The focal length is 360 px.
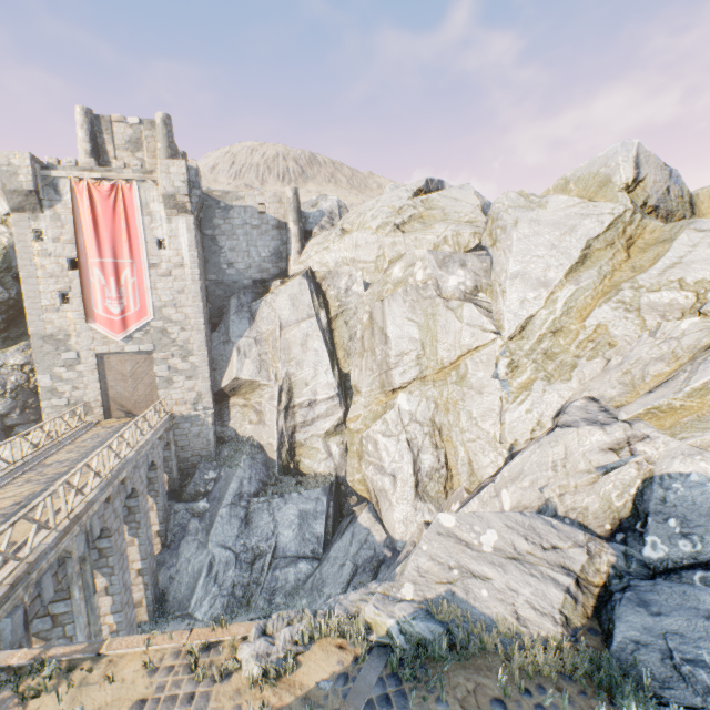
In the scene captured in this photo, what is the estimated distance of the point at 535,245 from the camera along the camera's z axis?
15.9 metres

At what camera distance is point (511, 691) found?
5.15 metres

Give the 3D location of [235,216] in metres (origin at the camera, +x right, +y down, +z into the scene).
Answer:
(-8.24, -9.54, 24.53)

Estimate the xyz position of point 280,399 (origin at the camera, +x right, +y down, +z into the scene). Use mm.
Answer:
(-4581, 2749, 21719)

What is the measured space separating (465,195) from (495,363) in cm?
1453

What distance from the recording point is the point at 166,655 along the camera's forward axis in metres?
6.02

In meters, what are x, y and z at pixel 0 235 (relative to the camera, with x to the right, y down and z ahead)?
(-20.62, -6.94, 20.66)

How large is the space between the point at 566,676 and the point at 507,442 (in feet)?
28.9

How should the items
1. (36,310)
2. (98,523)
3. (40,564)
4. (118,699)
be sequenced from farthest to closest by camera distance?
(36,310) → (98,523) → (40,564) → (118,699)

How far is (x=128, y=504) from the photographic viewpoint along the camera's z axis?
15.7m

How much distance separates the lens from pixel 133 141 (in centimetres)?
2448

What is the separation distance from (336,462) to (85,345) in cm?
1585

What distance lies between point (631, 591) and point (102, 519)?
1500 centimetres

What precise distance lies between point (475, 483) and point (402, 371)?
20.2 feet

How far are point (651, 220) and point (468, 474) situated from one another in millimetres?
12992

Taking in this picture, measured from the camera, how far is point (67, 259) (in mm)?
19797

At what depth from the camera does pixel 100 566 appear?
12922 mm

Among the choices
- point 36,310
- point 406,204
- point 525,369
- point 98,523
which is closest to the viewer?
point 98,523

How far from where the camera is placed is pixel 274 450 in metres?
20.8

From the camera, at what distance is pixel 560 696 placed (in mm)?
5062

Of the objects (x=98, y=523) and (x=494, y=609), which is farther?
(x=98, y=523)

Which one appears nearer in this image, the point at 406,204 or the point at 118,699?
the point at 118,699
